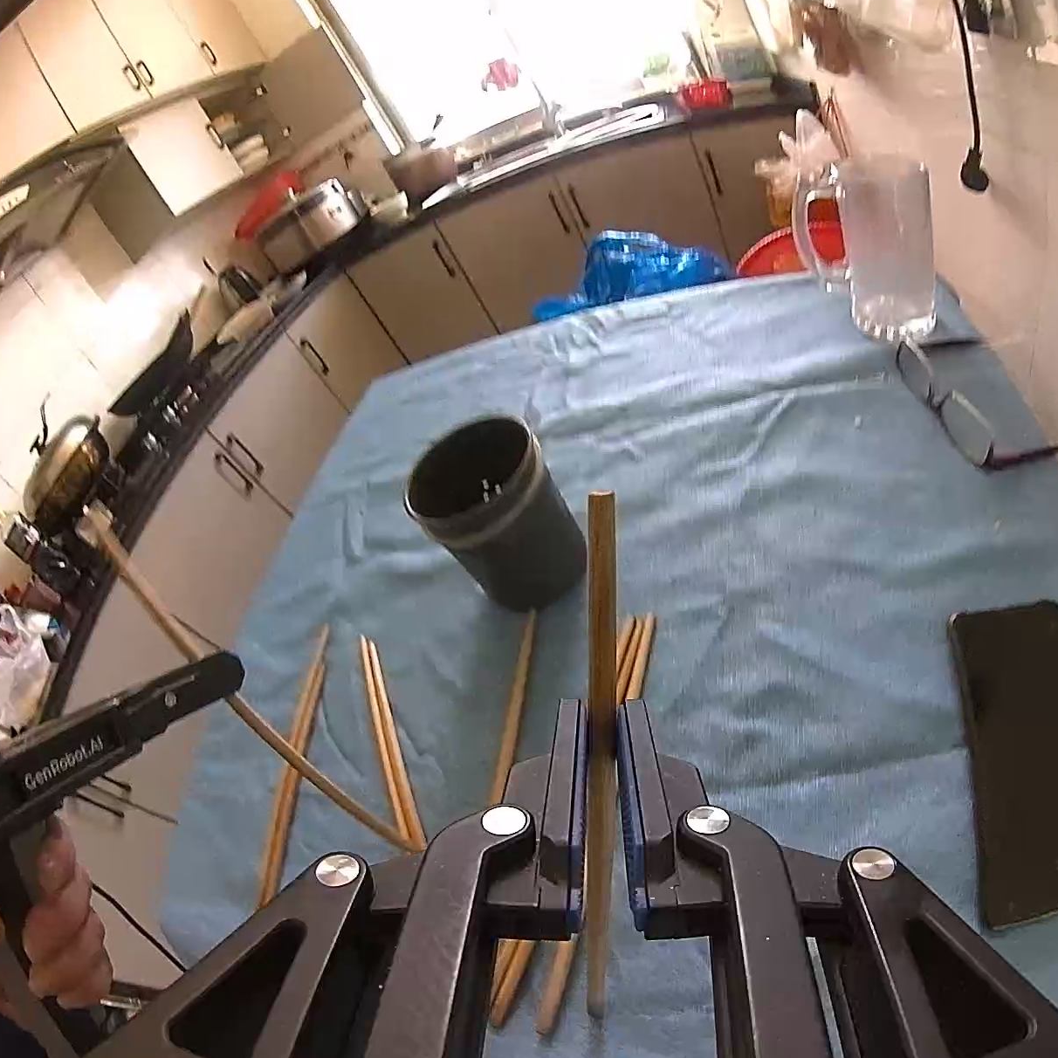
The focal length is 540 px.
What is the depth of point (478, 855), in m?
0.068
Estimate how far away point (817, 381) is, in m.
0.368
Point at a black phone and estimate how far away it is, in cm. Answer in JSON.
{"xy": [1030, 758], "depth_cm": 17.8}
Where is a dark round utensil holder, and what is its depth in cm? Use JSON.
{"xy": [498, 513], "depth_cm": 27.1}
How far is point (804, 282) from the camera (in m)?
0.459
